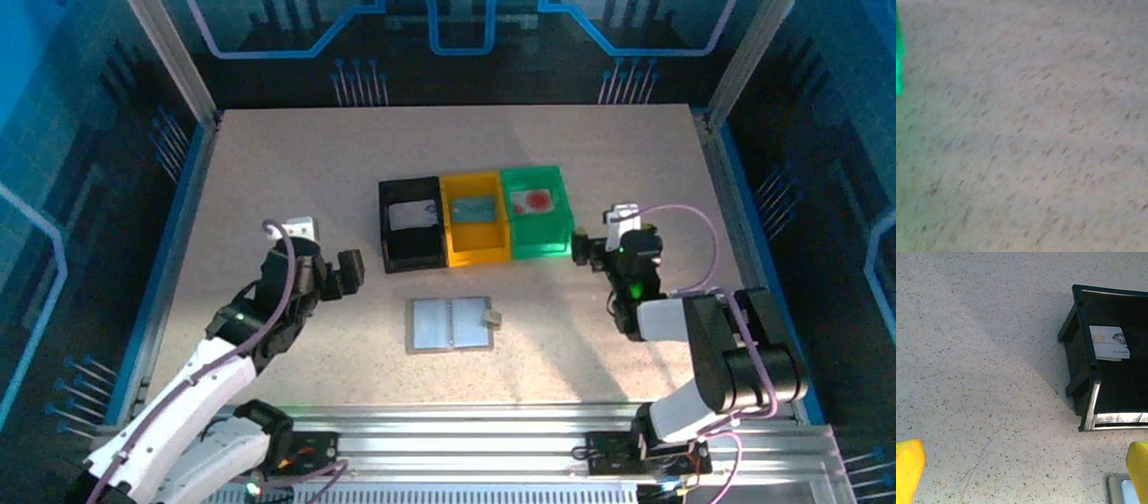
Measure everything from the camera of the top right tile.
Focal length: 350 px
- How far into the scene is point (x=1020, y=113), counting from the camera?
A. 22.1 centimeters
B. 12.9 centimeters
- A
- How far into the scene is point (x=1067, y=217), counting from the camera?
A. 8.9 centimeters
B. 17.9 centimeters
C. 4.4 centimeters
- B
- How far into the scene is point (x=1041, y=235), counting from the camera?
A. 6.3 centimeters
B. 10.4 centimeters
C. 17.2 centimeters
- C
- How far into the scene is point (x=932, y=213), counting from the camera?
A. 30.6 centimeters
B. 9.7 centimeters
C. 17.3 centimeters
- C
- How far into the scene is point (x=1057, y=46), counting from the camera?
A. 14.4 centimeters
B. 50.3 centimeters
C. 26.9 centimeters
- C
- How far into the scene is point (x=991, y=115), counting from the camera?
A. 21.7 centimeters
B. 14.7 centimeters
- A
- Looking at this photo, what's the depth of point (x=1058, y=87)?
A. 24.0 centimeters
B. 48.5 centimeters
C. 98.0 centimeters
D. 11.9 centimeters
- A
